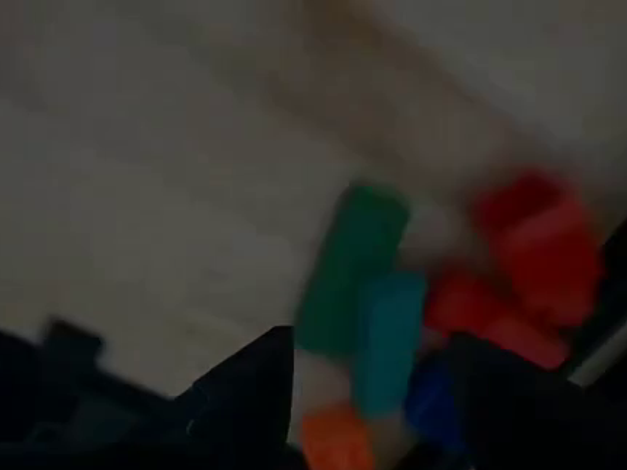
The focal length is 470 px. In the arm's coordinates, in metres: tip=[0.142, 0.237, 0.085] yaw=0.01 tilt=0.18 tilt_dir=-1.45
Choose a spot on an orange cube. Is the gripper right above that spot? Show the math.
Orange cube: pixel (336, 443)
Spot straight below the gripper: (353, 202)
Offset right in the picture ≈ -0.006 m
Offset up in the picture ≈ -0.115 m
Picture right, in the arm's axes = (cos(yaw), sin(yaw)) = (cos(0.01), sin(0.01)) = (1.000, 0.010)
Picture up, in the arm's axes = (-sin(yaw), cos(yaw)) = (-0.010, 1.000)
Move = offset right × picture right + offset up × picture up = -0.006 × (1.000, 0.010) + (-0.115) × (-0.010, 1.000) = (-0.005, -0.115) m
Target = tip + move = (0.142, 0.237) + (-0.005, -0.115) = (0.137, 0.122) m
Length of the move = √((-0.005)² + (-0.115)²) = 0.115 m
Lined up (within 0.02 m)? 0.115 ≥ 0.02, so no
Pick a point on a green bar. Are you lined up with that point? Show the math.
Green bar: pixel (354, 262)
Spot straight below the gripper: (353, 202)
Offset right in the picture ≈ 0.001 m
Offset up in the picture ≈ -0.023 m
Picture right, in the arm's axes = (cos(yaw), sin(yaw)) = (cos(0.01), sin(0.01)) = (1.000, 0.010)
Picture up, in the arm's axes = (-sin(yaw), cos(yaw)) = (-0.010, 1.000)
Move = offset right × picture right + offset up × picture up = 0.001 × (1.000, 0.010) + (-0.023) × (-0.010, 1.000) = (0.001, -0.023) m
Target = tip + move = (0.142, 0.237) + (0.001, -0.023) = (0.143, 0.214) m
Length of the move = √(0.001² + (-0.023)²) = 0.023 m
Lined up (within 0.02 m)? 0.023 ≥ 0.02, so no
